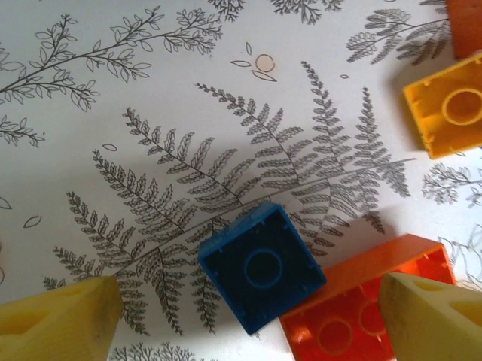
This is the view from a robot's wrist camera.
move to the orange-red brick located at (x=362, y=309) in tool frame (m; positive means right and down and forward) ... +0.04, +0.01, +0.00
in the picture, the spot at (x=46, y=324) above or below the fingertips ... below
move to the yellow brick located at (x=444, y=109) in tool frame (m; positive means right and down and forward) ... +0.08, -0.05, +0.04
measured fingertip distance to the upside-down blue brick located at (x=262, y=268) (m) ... 0.01
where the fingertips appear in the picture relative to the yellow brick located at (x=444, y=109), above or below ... below
